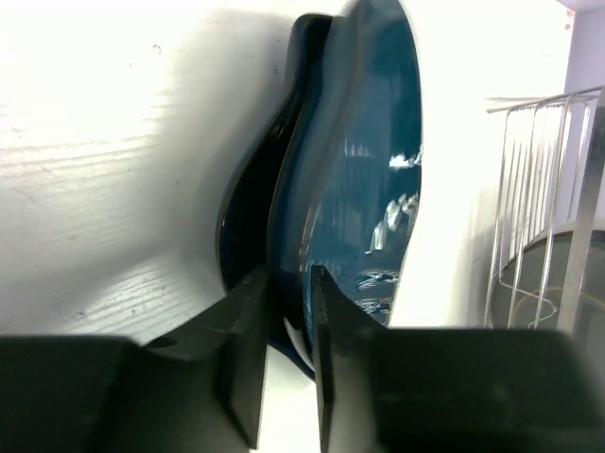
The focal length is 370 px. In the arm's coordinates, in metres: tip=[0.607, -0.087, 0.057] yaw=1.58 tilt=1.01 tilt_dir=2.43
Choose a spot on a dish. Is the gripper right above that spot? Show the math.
Dish: pixel (359, 170)
Spot straight below the gripper: (290, 271)
Gap right in the image ≈ 0.029 m
Gap up in the image ≈ 0.040 m
Image right, in the arm's axes = (cos(yaw), sin(yaw)) = (cos(1.58), sin(1.58)) = (-0.009, 1.000)
Image up, in the arm's axes = (-sin(yaw), cos(yaw)) = (-1.000, -0.009)
Move = gap right * image right + gap up * image up = 0.029 * (-0.009, 1.000) + 0.040 * (-1.000, -0.009) = (-0.040, 0.029) m
Target = tip + move = (0.607, -0.087) + (-0.040, 0.029) = (0.567, -0.058) m
Length of the move = sqrt((-0.040)^2 + 0.029^2) = 0.049 m
Lined up (within 0.02 m)? 0.049 >= 0.02, so no
